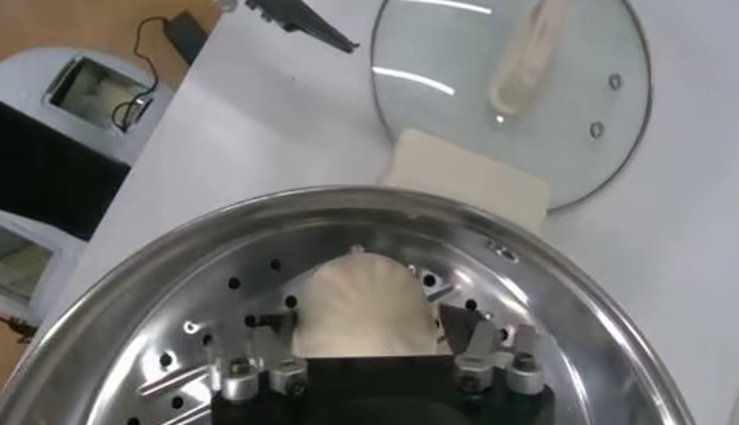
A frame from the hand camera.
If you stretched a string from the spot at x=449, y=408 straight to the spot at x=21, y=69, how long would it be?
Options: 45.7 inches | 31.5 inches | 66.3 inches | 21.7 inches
45.7 inches
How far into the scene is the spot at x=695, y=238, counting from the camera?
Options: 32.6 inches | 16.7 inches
16.7 inches
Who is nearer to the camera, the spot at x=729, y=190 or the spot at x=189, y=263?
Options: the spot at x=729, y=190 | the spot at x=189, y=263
the spot at x=189, y=263
